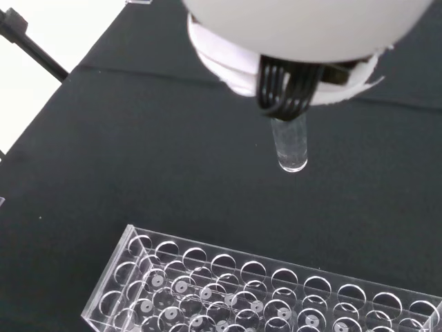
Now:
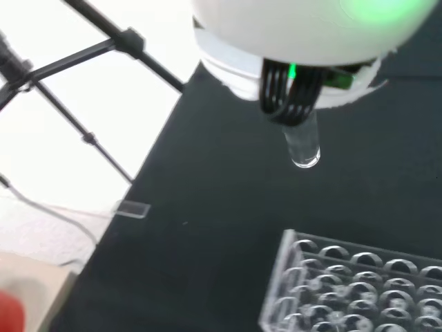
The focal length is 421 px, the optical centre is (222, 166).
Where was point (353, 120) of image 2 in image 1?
[230, 127]
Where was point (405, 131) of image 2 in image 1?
[273, 141]
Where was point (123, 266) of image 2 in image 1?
out of view
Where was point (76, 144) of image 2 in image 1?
out of view
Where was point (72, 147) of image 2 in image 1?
out of view
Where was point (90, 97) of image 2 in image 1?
out of view
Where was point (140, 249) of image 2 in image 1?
out of view
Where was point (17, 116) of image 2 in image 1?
out of view
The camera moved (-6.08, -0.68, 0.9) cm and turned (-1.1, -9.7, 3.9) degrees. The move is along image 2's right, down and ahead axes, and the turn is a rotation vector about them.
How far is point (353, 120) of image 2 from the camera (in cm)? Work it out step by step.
Same point in image 1: (230, 127)
Lens distortion: small
Corrected for the turn = (230, 127) rotated by (1.1, 9.7, -3.9) degrees = (299, 115)
Parallax in x = 299 - 353 = -54 px
Pixels from centre = 299 - 222 = 77 px
Depth = (focal length * move right - pixels from centre * move ahead) / parallax = (421 * (-6.08) - 77 * 0.9) / (-54) = (-2559.68 - 69.3) / (-54) = -2628.98 / (-54) = 48.7 cm
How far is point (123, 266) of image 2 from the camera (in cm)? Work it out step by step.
Same point in image 1: out of view, so can't triangulate
Depth ~ 46.0 cm
